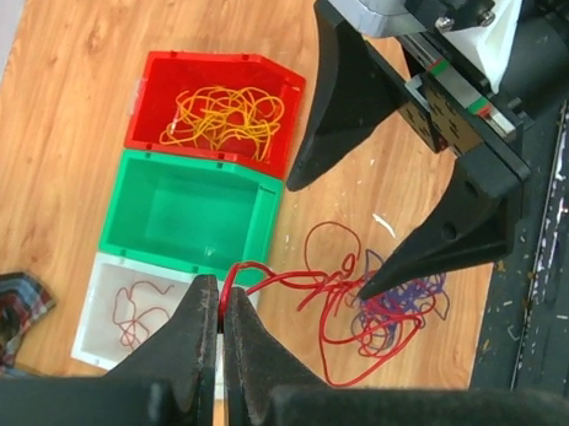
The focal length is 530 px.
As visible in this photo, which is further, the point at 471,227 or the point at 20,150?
the point at 20,150

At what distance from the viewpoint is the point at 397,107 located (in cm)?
31.0

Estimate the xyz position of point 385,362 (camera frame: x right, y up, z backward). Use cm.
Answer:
(10.2, -15.4, -55.6)

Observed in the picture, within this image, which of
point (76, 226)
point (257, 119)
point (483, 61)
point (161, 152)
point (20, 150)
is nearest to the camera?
point (483, 61)

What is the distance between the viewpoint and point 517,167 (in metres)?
0.20

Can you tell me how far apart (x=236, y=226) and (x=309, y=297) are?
119 millimetres

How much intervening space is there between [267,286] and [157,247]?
0.483ft

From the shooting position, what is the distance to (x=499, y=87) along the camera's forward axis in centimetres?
22.0

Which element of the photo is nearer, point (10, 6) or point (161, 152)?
point (161, 152)

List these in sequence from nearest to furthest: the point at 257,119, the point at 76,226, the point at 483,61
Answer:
the point at 483,61 < the point at 257,119 < the point at 76,226

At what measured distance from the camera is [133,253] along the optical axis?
561 mm

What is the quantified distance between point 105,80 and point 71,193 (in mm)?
163

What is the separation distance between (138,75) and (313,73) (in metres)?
0.24

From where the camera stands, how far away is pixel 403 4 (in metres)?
0.18

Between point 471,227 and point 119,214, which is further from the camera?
point 119,214

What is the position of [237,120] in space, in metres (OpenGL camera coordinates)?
(-0.056, 0.107, -0.620)

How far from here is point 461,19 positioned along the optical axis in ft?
0.61

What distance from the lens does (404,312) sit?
1.837 ft

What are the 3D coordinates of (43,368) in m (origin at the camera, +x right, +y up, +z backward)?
(-0.312, -0.202, -0.650)

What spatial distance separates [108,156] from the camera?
68.7 cm

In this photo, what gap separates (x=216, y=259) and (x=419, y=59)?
1.402 ft

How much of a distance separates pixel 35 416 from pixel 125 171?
1.910ft

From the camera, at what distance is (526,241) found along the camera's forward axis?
55.2 centimetres
